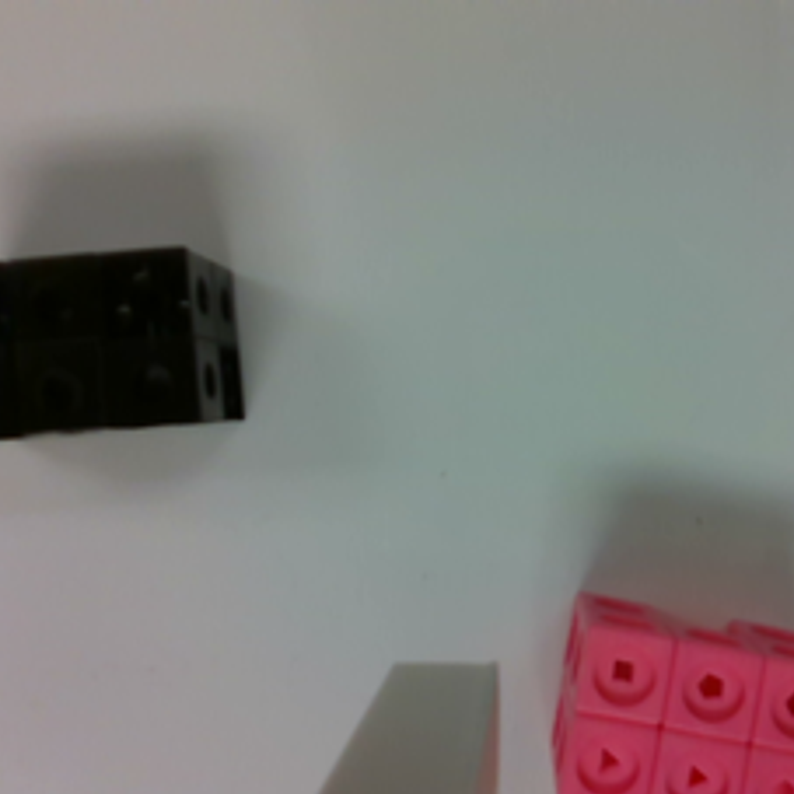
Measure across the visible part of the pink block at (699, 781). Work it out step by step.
Real size ≈ 2.0 cm
Edge pixels: (654, 774), (744, 788)
Size in pixels = √((744 - 654)² + (788 - 774)²) = 91 px
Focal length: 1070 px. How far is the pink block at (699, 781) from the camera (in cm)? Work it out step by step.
Distance from the camera = focal length × real size / size in pixels = 1070 × 2.0 / 91 = 23.5 cm
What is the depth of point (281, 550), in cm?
27.0
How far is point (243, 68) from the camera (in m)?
0.269
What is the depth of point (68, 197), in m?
0.268
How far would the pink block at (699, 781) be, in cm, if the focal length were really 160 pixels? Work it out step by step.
Distance from the camera = focal length × real size / size in pixels = 160 × 2.0 / 91 = 3.5 cm
